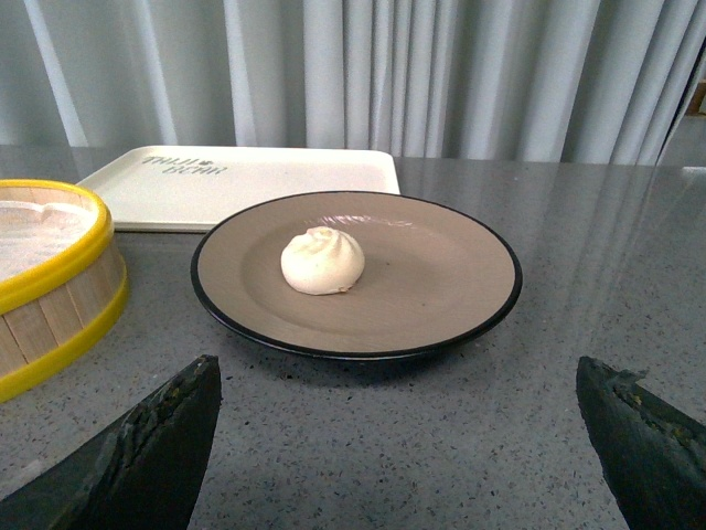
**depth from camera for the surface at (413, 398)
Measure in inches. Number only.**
10

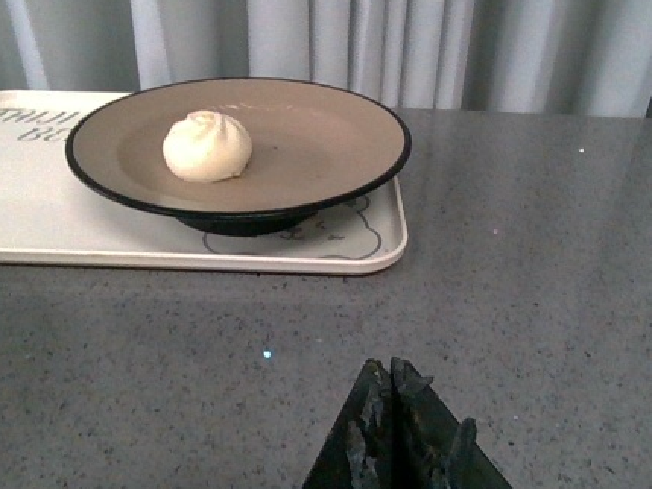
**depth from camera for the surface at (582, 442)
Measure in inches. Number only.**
10

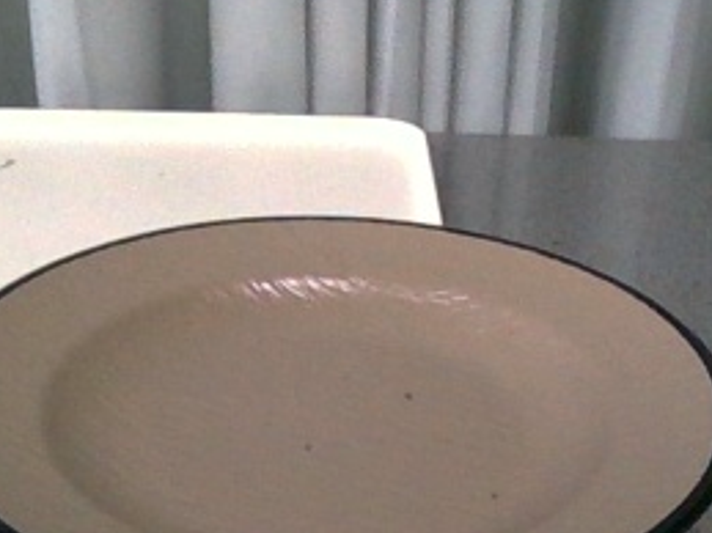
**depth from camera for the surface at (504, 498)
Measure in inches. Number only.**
12

